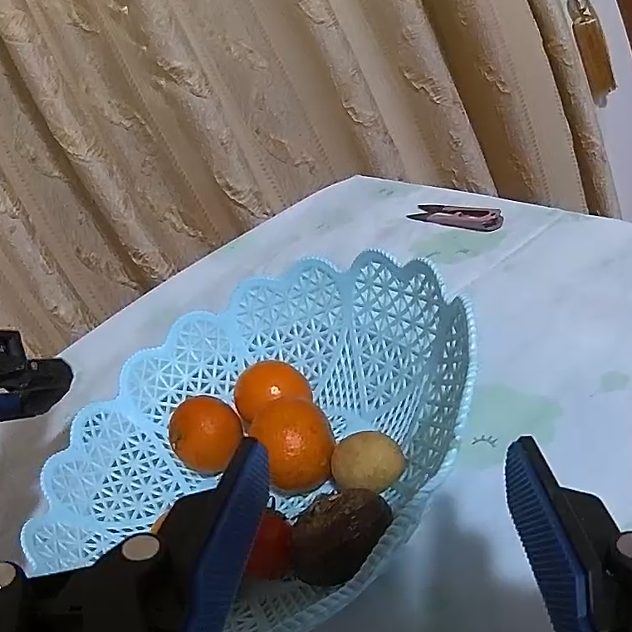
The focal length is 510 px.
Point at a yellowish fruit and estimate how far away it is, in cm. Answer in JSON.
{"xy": [368, 459], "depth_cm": 18.0}
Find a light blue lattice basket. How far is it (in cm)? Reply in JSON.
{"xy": [386, 355], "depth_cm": 23.3}
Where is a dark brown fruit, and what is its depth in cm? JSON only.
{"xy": [340, 527], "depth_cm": 15.0}
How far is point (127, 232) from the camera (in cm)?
60.0
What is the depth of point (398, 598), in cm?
15.3
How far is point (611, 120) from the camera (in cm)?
113.8
